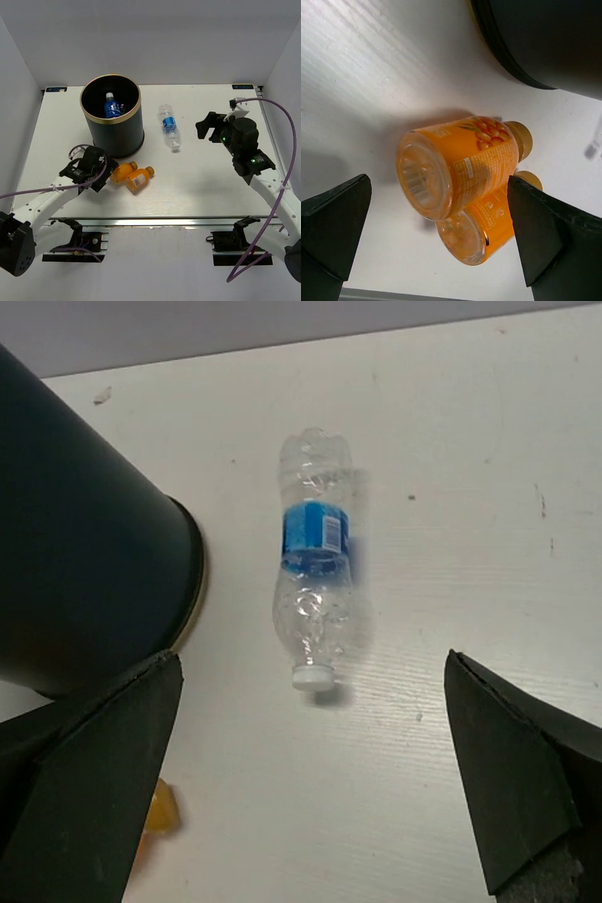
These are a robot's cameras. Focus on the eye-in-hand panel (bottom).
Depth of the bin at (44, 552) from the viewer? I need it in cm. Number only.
33.6
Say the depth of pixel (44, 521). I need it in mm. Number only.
330
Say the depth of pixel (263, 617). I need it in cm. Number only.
44.8
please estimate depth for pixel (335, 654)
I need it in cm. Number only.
39.7
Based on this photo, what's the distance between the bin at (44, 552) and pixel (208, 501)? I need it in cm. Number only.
21.9
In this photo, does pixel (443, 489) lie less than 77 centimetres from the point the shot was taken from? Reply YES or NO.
YES.
